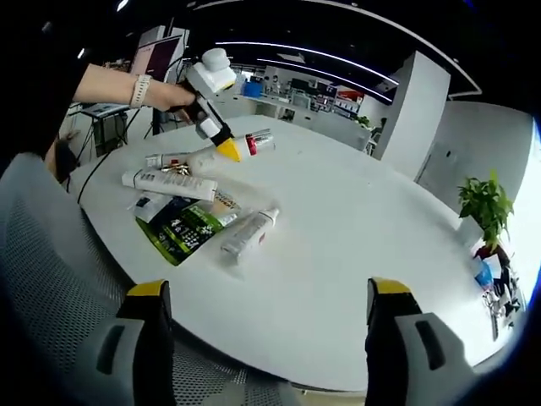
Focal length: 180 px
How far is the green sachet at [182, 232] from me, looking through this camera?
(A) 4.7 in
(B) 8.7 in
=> B
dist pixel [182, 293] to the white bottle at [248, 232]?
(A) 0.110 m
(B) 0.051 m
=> A
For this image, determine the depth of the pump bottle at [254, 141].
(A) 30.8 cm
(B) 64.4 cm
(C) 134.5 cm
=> A
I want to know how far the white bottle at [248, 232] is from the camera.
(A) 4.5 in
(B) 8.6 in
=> B
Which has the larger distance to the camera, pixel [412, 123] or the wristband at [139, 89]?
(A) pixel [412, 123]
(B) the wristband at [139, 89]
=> A
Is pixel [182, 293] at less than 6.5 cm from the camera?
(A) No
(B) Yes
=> A
